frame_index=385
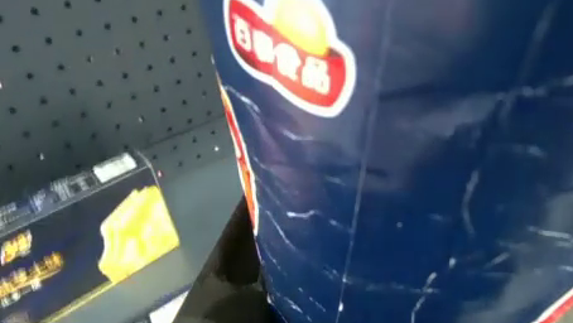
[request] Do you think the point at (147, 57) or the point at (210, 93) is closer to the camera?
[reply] point at (147, 57)
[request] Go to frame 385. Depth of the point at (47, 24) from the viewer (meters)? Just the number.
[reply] 0.325
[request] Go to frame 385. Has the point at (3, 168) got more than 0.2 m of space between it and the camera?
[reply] yes
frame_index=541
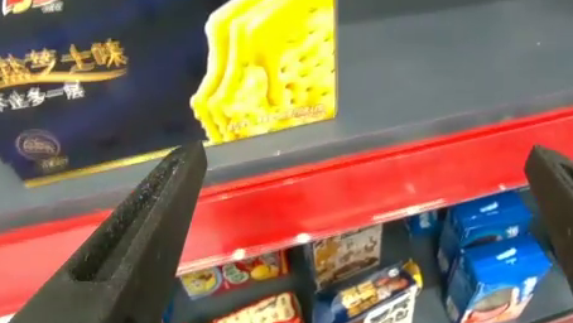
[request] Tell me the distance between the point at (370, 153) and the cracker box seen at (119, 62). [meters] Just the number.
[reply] 0.117
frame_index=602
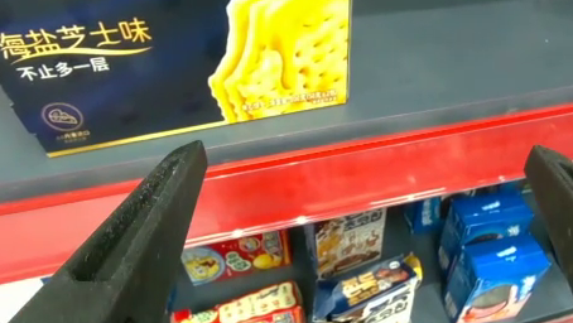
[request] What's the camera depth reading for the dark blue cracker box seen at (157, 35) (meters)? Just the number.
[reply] 0.187
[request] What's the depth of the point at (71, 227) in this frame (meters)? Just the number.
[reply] 0.206
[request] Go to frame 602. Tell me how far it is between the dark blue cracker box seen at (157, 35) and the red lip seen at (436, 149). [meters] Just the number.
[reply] 0.142
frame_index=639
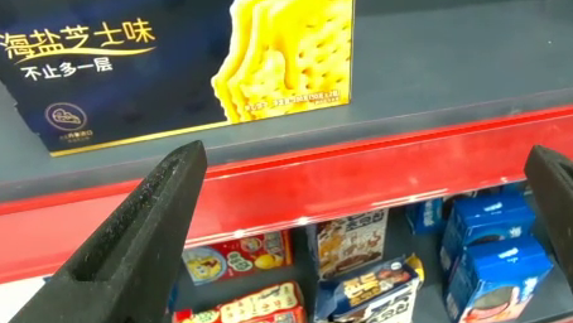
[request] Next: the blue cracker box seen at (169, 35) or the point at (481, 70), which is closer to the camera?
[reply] blue cracker box seen at (169, 35)
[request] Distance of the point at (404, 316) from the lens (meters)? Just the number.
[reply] 0.460
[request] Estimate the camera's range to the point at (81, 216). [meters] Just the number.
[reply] 0.205
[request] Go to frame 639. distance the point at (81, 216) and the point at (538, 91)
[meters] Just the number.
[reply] 0.244
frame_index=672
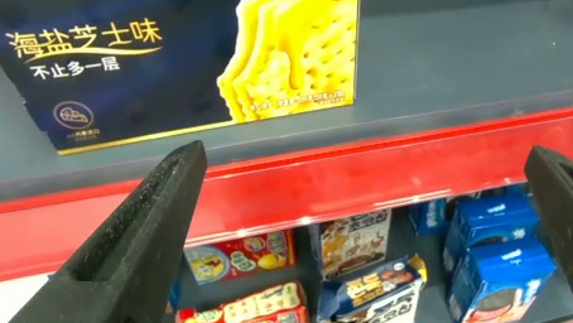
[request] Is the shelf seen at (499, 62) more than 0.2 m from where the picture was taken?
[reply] yes
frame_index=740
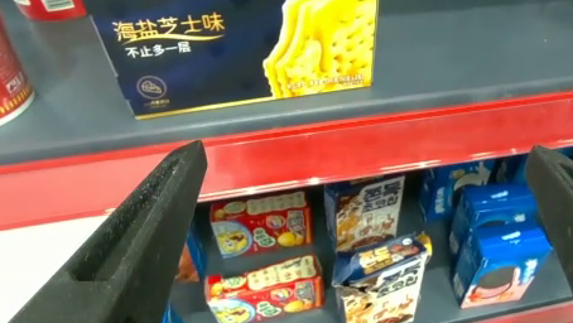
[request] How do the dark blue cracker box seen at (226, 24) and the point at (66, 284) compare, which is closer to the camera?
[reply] point at (66, 284)
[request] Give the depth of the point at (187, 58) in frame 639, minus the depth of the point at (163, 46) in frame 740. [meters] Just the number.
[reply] -0.048
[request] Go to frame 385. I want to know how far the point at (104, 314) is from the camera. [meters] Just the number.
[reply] 0.337
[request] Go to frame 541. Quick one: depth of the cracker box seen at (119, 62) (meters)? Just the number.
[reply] 0.178
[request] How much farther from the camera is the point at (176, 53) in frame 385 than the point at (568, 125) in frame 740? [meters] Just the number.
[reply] 0.120
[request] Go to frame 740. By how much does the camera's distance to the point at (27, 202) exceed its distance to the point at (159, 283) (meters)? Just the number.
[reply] 0.168
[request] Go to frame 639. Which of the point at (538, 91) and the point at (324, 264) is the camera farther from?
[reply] point at (324, 264)
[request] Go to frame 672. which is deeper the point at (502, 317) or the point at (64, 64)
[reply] point at (502, 317)
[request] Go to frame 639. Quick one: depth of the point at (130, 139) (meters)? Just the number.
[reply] 0.219
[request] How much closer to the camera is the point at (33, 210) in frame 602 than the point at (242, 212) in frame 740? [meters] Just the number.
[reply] 0.414
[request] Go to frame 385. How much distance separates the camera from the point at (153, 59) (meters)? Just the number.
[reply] 0.381
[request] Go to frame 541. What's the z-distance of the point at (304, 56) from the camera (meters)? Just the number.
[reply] 0.195
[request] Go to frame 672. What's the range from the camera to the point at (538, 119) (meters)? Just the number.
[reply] 0.216
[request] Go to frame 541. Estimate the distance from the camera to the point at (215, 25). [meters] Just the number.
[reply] 0.176
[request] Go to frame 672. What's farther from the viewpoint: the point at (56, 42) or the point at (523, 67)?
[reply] point at (523, 67)
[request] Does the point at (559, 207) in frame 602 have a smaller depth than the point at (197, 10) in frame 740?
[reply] yes
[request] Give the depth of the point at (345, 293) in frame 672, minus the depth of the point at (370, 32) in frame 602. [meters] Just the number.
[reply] 0.140
